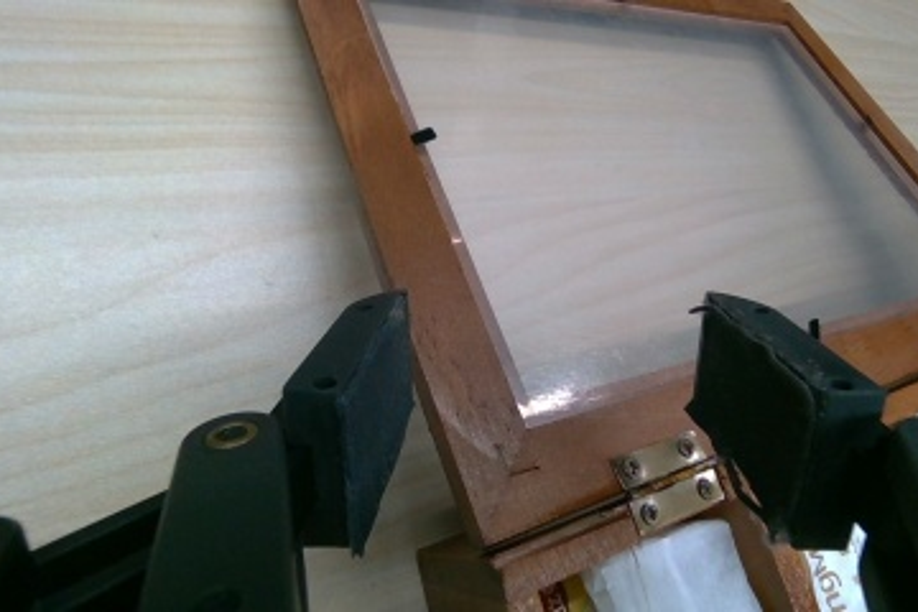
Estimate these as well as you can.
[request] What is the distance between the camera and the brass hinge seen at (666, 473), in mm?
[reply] 116 mm
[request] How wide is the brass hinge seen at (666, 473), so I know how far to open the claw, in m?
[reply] 0.016 m
